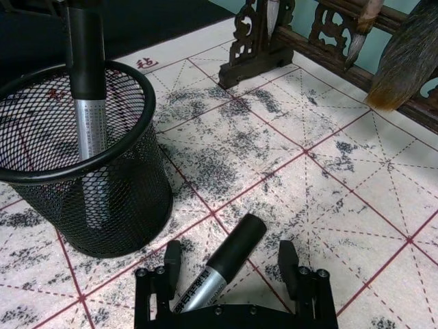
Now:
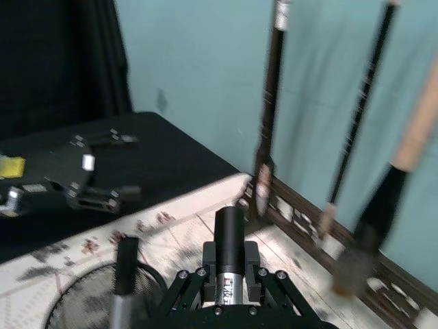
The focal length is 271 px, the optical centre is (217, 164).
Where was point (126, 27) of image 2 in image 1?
out of view
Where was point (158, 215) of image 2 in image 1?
[139, 61]
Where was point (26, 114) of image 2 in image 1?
out of view
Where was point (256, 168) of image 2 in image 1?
out of view
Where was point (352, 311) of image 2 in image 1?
[378, 143]
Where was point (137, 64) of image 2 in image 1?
out of view
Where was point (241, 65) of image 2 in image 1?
out of view
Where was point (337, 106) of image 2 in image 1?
out of view
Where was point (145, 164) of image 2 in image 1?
[116, 11]
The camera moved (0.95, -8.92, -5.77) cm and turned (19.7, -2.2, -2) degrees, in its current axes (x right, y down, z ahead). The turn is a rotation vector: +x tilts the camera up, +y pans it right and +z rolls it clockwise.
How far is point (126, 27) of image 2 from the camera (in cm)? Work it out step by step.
In image 1: out of view, so can't triangulate
Estimated depth ≈ 78.8 cm
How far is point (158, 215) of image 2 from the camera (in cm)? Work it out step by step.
In image 1: (139, 61)
Lens distortion: small
With the camera's turn undone = (139, 61) rotated by (-19.7, 2.2, 2) degrees = (157, 157)
Parallax in y = 157 − 215 = -58 px
Pixels from centre = 157 − 164 = -7 px
Depth = (focal length × move down − pixels from centre × move ahead) / parallax = (271 × (-8.92) − (-7) × (-5.77)) / (-58) = (-2417.32 − 40.39) / (-58) = -2457.71 / (-58) = 42.4 cm
